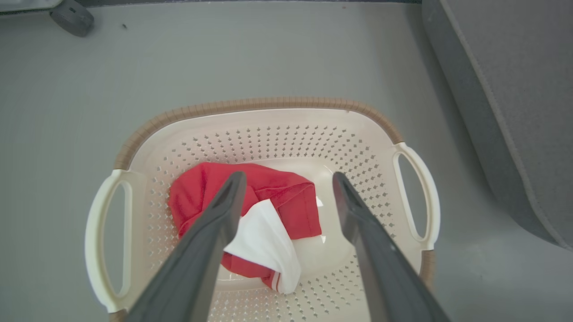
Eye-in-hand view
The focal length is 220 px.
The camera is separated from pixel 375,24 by 487 mm.
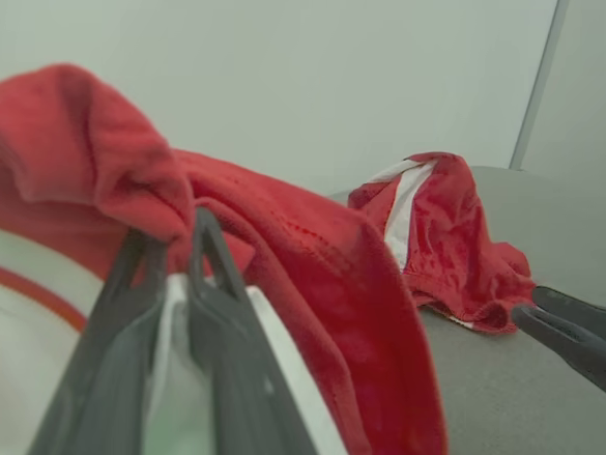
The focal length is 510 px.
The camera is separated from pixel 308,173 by 973 mm.
